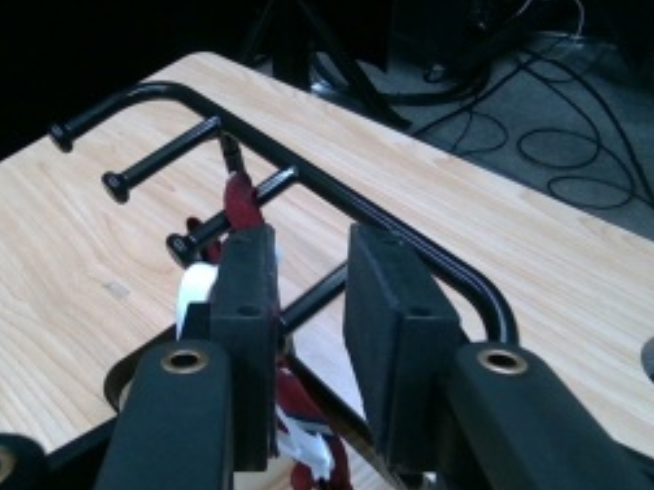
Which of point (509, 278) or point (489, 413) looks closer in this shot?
point (489, 413)

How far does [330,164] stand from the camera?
48.5 cm

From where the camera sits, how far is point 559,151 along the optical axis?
1452mm

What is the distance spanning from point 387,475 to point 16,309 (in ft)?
0.942

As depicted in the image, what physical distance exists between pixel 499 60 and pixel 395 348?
1826 mm

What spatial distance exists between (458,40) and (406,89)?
19.3 centimetres

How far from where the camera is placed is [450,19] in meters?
1.499

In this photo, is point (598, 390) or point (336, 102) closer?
point (598, 390)

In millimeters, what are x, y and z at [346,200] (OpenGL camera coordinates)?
(6, 14, -177)

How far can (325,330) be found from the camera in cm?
36.9

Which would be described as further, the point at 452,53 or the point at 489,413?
the point at 452,53

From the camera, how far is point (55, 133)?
0.213 m

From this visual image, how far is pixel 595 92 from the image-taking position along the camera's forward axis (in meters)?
1.608

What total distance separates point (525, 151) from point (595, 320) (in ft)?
3.833

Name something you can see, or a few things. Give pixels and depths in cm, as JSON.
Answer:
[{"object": "red-and-white cloth", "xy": [240, 208], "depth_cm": 17.0}, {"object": "black rack", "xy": [286, 167], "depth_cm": 18.9}]

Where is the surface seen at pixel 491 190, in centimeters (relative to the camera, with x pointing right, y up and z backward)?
(12.6, 4.2, -45.4)

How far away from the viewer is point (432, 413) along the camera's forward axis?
0.082 m

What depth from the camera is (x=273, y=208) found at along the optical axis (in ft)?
1.477
